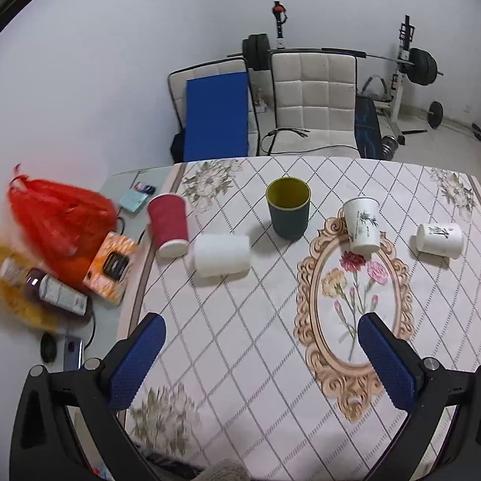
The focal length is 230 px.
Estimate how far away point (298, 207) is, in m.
0.35
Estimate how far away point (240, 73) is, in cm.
81.6
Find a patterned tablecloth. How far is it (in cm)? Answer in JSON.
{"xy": [244, 329], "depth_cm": 37.2}
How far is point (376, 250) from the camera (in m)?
0.38
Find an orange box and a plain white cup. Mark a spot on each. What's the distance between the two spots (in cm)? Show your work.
Orange box: pixel (111, 267), depth ≈ 40.5 cm
Plain white cup: pixel (222, 255), depth ≈ 37.6 cm
Offset in the image plane ≈ 24.3 cm
Depth offset = 40.5 − 37.6 = 2.9 cm
Total distance = √(offset in the image plane² + depth offset²) = √(24.3² + 2.9²) = 24.5 cm
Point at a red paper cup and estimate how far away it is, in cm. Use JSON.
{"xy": [168, 225], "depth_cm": 41.5}
